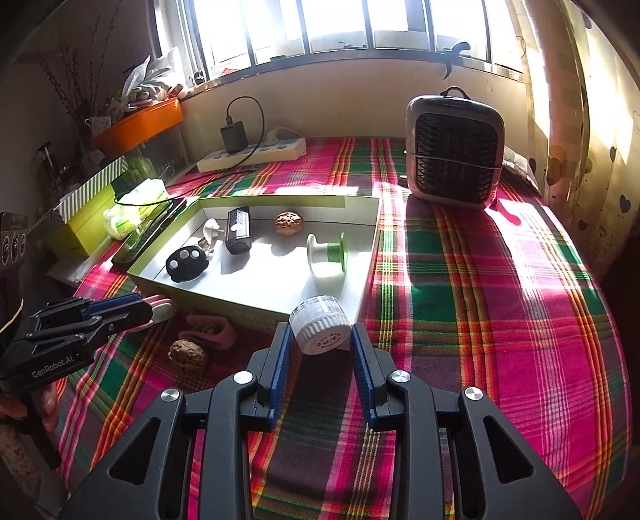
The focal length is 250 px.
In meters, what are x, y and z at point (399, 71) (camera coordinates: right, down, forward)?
(0.174, -0.423, 0.380)

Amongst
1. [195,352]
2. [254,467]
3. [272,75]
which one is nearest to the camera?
[254,467]

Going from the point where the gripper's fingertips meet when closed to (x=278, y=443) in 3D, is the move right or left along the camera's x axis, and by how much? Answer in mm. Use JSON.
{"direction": "left", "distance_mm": 26}

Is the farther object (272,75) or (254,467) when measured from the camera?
(272,75)

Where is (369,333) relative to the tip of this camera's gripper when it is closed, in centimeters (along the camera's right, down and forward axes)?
(3.6, 1.1, 4.2)

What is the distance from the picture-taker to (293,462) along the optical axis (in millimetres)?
113

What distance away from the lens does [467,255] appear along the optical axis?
211 millimetres

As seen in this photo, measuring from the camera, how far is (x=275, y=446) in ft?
0.400

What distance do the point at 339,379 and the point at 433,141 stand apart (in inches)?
9.82

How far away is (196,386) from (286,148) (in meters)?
0.430

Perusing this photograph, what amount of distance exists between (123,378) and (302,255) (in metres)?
0.220

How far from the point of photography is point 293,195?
0.260 m

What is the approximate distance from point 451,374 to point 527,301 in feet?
0.356

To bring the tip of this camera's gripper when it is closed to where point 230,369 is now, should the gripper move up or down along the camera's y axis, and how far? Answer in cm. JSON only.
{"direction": "down", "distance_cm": 3.9}

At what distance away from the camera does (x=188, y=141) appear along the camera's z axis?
0.576 metres

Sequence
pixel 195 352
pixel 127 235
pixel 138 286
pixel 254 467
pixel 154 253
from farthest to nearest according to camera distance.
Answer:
1. pixel 127 235
2. pixel 154 253
3. pixel 138 286
4. pixel 195 352
5. pixel 254 467

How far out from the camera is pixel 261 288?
0.710 ft

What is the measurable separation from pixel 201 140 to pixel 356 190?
21.09 inches

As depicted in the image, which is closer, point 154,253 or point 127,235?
point 154,253

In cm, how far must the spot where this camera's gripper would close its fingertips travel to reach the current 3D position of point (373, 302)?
7.5

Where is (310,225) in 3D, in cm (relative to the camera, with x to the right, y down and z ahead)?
(-0.9, -4.8, 27.1)

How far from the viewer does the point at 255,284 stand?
220mm

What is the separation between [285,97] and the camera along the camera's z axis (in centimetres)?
47.7

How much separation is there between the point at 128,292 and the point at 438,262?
358 millimetres

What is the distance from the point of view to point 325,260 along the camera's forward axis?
0.207 meters

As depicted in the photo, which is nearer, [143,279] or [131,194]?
[143,279]

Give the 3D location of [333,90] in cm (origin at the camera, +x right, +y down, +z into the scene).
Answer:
(3.4, -39.9, 44.7)
